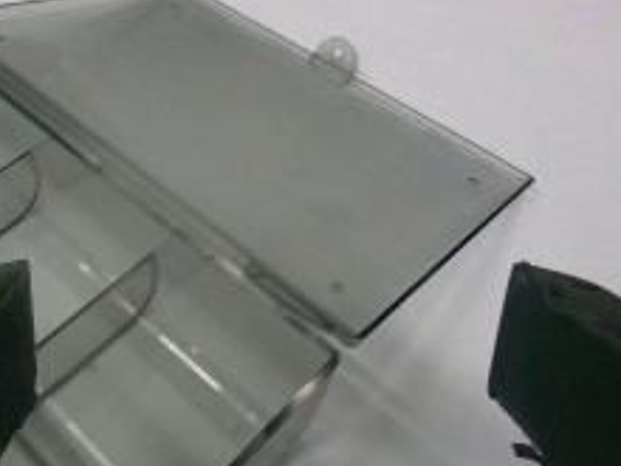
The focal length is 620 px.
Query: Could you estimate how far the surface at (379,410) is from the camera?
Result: 7.1 inches
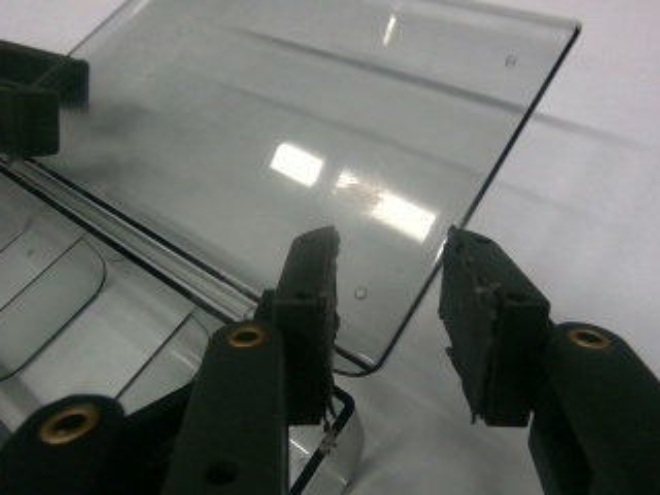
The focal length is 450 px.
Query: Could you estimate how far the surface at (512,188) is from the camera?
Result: 6.9 inches
